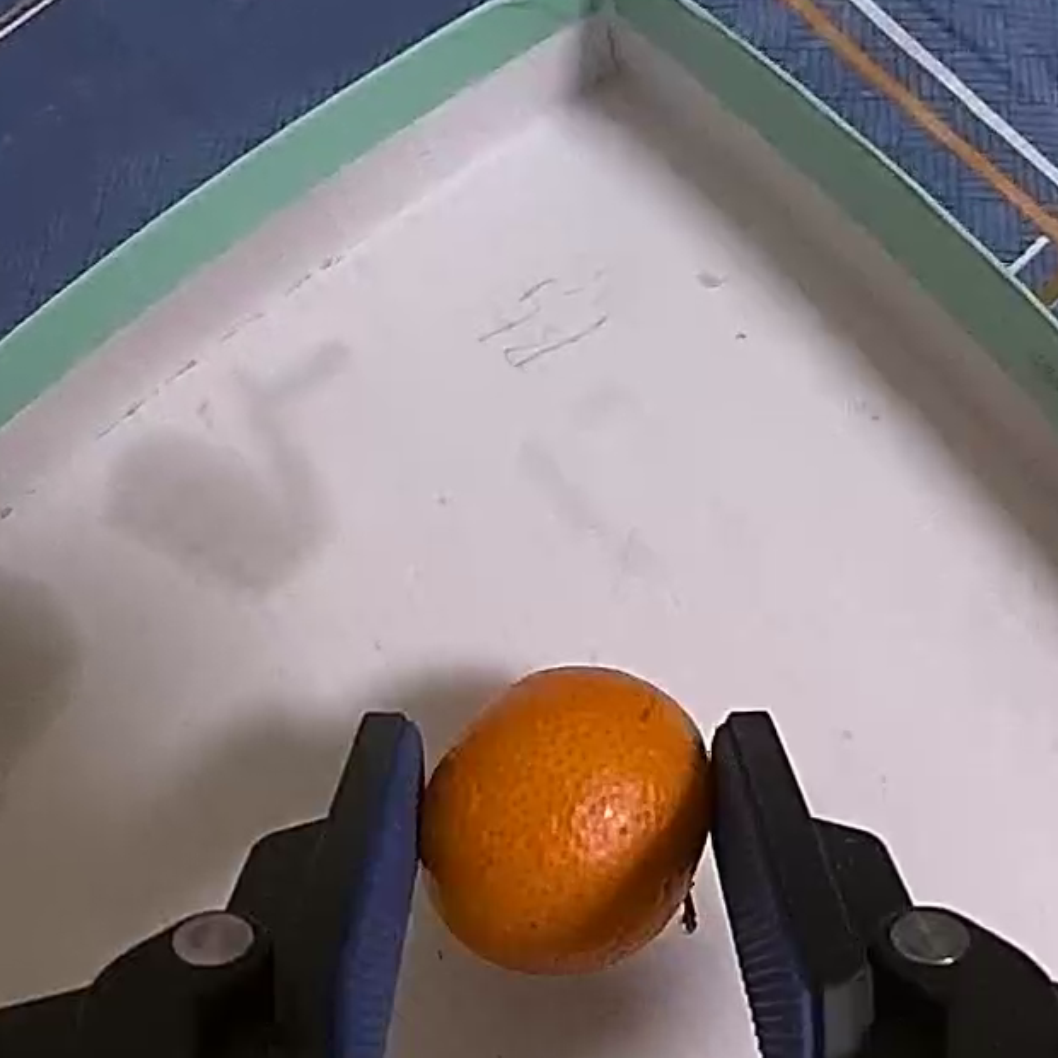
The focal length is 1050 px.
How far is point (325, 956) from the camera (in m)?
0.076
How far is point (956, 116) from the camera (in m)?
0.177
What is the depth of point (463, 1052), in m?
0.134
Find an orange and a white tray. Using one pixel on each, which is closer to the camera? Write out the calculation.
Orange: at (562, 831), depth ≈ 10.4 cm
White tray: at (562, 345), depth ≈ 17.2 cm
Compare the depths: 10.4 < 17.2
Closer to the camera: orange
